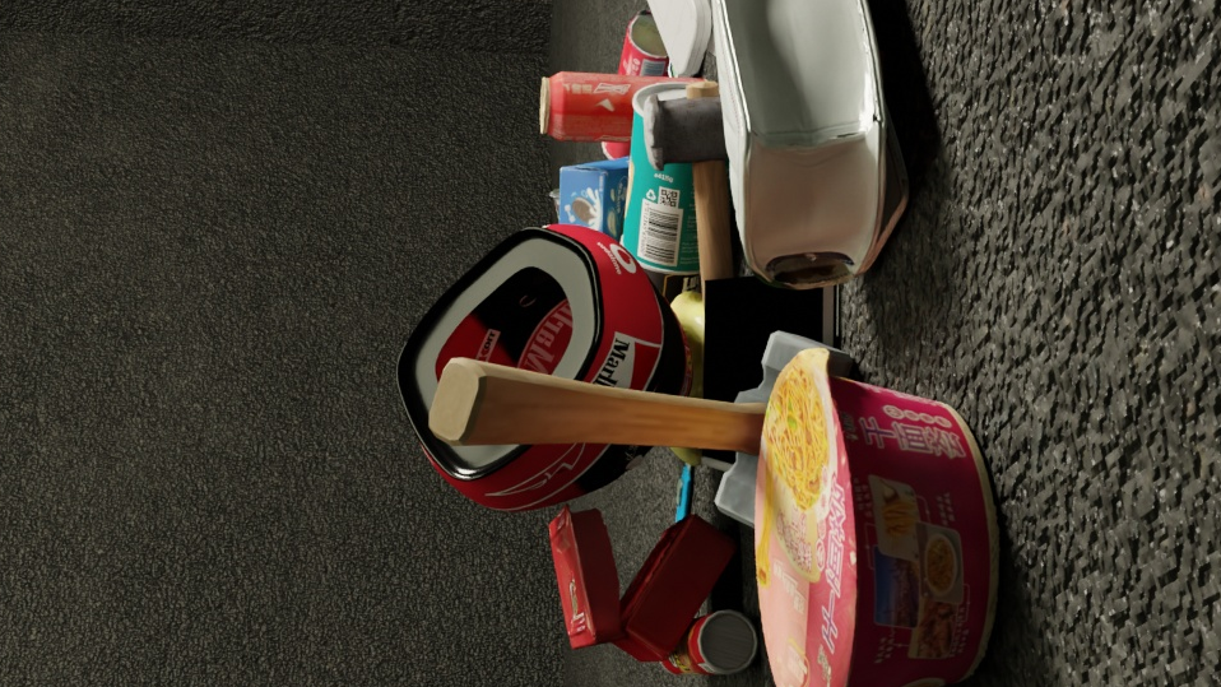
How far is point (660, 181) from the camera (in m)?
1.001
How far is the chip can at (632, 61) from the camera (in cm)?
141.0
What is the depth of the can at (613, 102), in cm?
114.9
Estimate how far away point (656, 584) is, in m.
0.995
